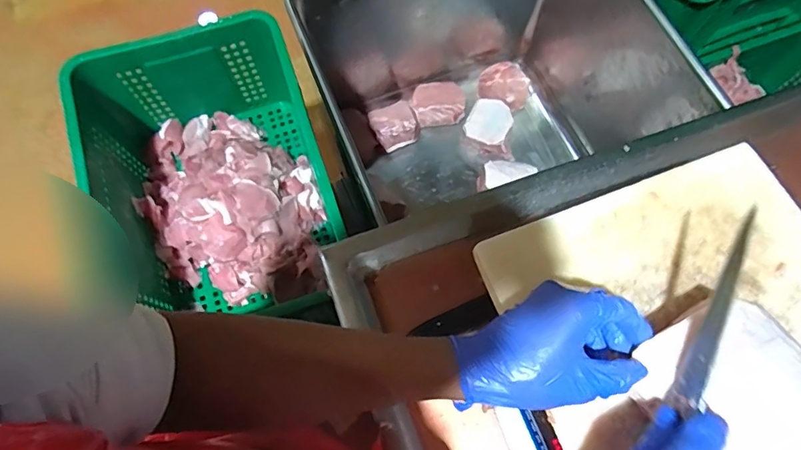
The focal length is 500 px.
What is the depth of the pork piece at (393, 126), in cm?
138.9
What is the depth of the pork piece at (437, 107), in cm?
140.4
